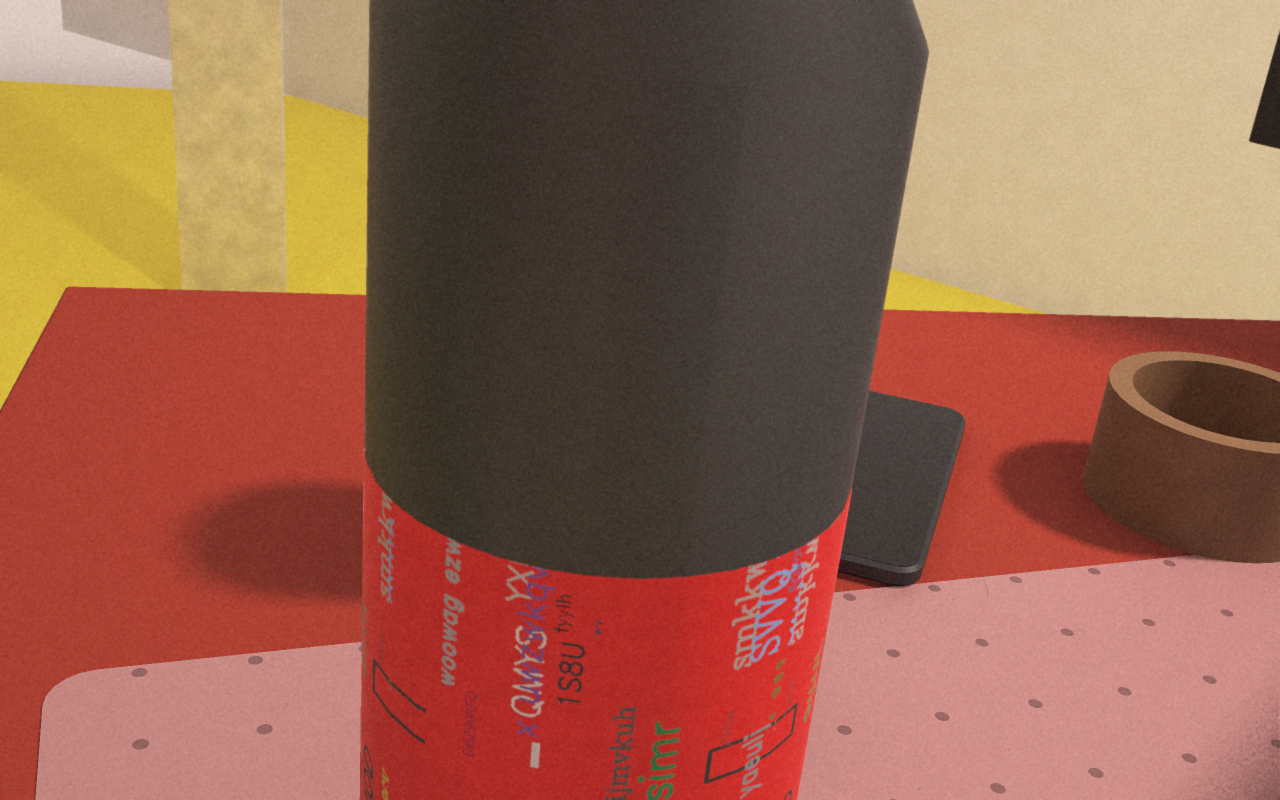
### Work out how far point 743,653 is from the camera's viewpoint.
It's about 9.3 inches away.

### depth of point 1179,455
About 21.7 inches.

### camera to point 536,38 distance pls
It's 7.5 inches away.

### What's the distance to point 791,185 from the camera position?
Somewhere near 7.9 inches.

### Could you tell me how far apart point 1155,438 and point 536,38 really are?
Somewhere around 16.9 inches.

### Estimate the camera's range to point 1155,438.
It's 22.0 inches away.

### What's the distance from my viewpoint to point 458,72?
It's roughly 7.8 inches from the lens.

